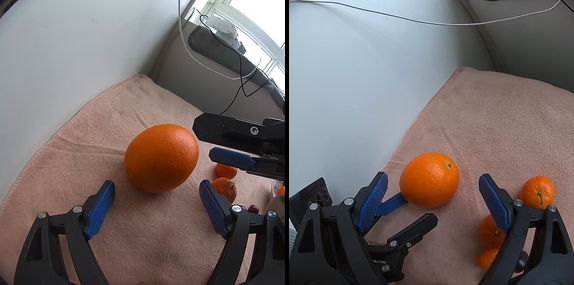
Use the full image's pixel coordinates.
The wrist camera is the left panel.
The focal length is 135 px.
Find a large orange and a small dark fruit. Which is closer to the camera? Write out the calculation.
Large orange: pixel (161, 158), depth ~ 10.5 cm
Small dark fruit: pixel (252, 208), depth ~ 16.6 cm
Compare the depths: 10.5 < 16.6
Closer to the camera: large orange
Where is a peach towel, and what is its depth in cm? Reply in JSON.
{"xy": [72, 164], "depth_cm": 11.2}
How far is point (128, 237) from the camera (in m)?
0.097
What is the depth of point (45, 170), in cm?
9.3
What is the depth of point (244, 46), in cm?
30.5
